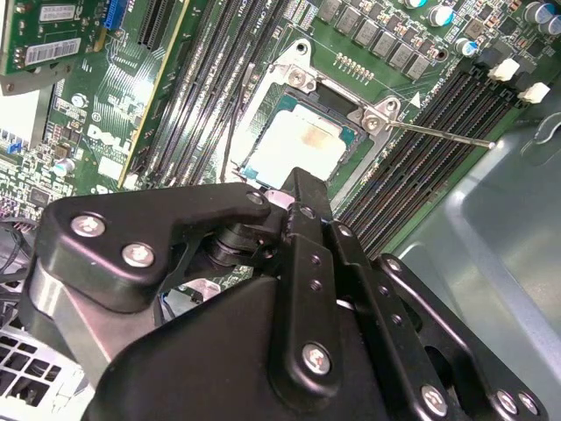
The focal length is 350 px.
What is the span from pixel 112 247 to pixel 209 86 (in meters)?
0.136

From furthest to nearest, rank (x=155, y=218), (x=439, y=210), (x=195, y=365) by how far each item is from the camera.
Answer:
(x=439, y=210) → (x=155, y=218) → (x=195, y=365)

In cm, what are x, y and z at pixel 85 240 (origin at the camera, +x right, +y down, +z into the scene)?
(-3.7, 0.6, 6.6)

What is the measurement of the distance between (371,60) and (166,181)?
134mm

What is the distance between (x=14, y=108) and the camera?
0.610 ft

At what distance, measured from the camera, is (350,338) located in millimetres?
83

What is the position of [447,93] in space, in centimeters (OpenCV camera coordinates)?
(8.7, -5.9, 17.8)

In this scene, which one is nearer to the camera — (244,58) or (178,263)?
(178,263)

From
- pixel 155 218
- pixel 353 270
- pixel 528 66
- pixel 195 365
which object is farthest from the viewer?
pixel 528 66

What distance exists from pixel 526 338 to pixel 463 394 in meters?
0.067

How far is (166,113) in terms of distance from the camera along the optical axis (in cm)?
19.0

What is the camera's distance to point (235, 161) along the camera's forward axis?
20.4 cm

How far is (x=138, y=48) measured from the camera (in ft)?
0.582

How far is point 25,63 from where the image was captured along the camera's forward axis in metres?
0.123

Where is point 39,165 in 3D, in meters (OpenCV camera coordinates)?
(-0.150, -0.026, 0.214)

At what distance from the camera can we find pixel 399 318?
0.288ft

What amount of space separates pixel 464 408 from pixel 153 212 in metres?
0.091

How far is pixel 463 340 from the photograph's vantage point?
3.84 inches

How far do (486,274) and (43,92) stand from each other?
24.5cm

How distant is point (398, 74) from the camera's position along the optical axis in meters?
0.179

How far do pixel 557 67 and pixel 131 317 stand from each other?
0.220 metres

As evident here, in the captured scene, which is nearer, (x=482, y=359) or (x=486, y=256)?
(x=482, y=359)

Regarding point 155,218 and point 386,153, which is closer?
point 155,218
